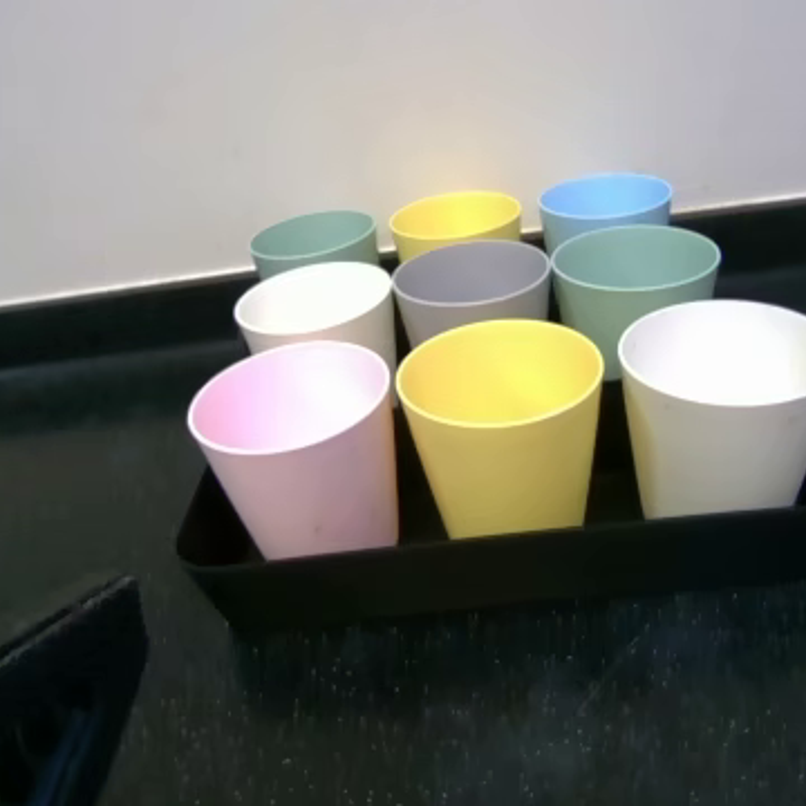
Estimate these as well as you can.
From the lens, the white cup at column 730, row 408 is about 23 centimetres away.
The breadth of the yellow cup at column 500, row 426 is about 6 centimetres.
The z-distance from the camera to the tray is 27 centimetres.
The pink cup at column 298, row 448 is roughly 7 centimetres across.
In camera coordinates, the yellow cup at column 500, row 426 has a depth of 24 centimetres.
